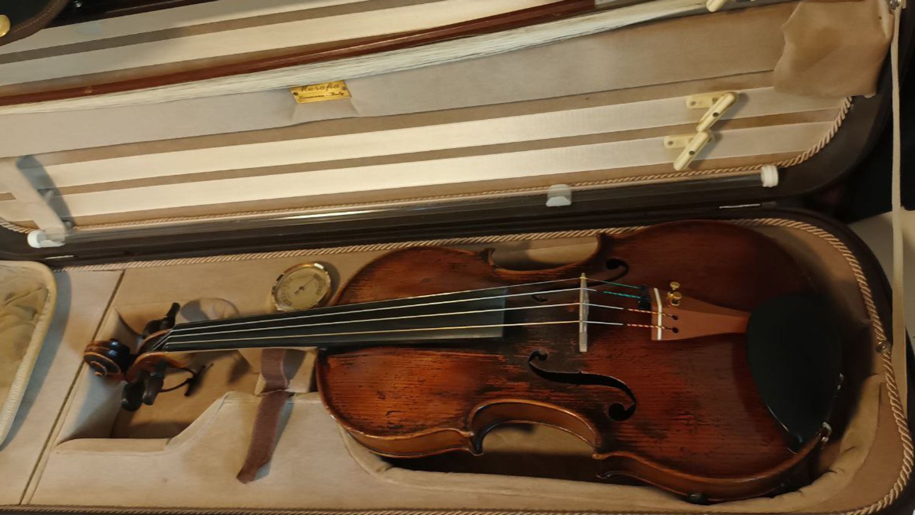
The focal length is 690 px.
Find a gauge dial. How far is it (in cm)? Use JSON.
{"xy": [302, 287], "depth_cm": 61.1}
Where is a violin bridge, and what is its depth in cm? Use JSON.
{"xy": [583, 313], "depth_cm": 47.9}
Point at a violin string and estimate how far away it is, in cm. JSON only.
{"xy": [411, 331], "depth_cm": 50.5}
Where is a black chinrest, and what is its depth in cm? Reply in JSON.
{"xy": [796, 361], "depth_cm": 43.2}
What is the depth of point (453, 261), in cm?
55.1
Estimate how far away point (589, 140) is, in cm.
53.8
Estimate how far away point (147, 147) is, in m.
0.57
